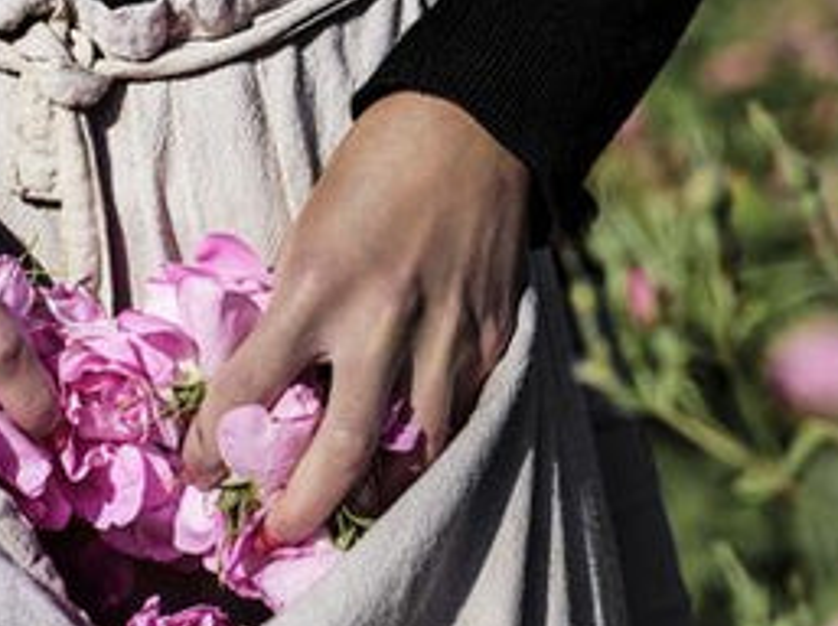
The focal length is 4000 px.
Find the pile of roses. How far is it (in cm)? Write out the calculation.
Location: (141, 435)
Edge pixels: (17, 259), (272, 611)
Size in pixels = √((272 − 17)² + (611 − 259)²) = 435 px
Physical size ≈ 15.4 cm
Distance from the camera = focal length × physical size / size in pixels = 4000 × 15.4 / 435 = 141.6 cm
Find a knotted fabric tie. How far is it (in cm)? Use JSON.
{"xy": [60, 128], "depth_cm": 145.0}
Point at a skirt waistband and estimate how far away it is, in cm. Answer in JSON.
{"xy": [70, 8], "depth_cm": 145.4}
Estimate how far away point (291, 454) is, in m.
1.397
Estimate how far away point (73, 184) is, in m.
1.453
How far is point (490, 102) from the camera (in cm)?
140.3
